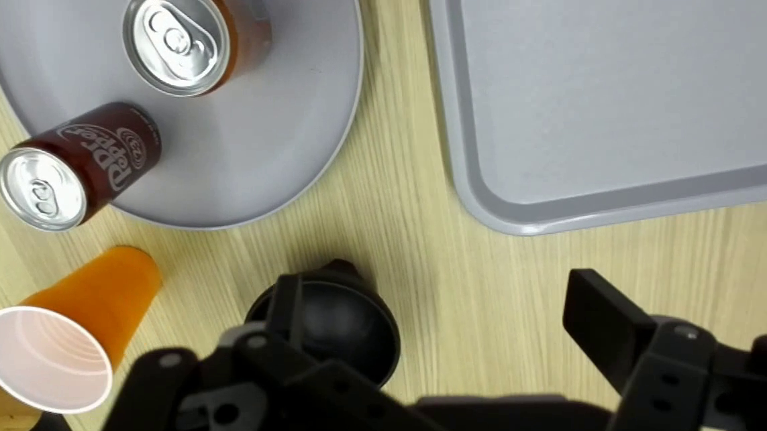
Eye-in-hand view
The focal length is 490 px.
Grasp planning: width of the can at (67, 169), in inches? Around 2.2 inches.
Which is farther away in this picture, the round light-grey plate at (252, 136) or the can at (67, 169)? The round light-grey plate.
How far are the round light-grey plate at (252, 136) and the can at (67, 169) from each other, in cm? Around 13.1 centimeters.
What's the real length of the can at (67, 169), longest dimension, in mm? Around 110 millimeters.
